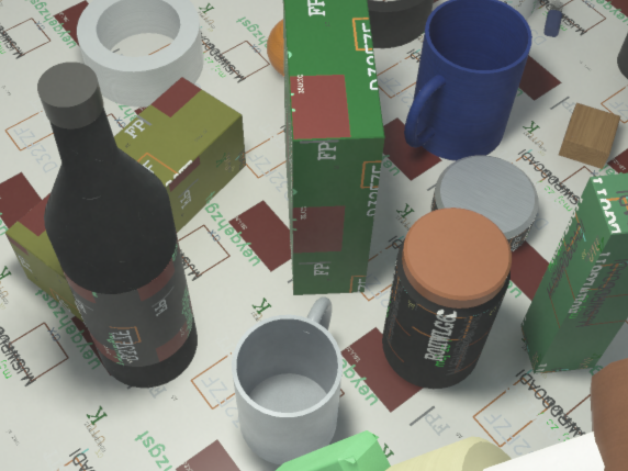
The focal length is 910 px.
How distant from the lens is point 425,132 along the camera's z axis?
2.573ft

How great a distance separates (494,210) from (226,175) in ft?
0.743

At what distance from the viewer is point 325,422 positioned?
0.617 meters

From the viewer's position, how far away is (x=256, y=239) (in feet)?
2.497

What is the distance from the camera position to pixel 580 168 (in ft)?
2.644

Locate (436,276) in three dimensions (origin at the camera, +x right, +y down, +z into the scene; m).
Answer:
(0.078, 0.026, 0.580)

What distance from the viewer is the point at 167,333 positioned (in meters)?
0.632

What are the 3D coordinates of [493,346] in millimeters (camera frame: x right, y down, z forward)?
(140, 86, 713)

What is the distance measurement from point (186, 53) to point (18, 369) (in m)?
0.309

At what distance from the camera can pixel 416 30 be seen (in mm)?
874

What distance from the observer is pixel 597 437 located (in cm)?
32.4

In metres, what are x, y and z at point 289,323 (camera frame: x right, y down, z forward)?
(-0.017, 0.060, 0.622)

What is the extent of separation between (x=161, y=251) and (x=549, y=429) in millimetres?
323

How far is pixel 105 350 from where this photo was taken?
0.647m

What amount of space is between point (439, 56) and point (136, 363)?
331mm

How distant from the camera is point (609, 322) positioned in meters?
0.635
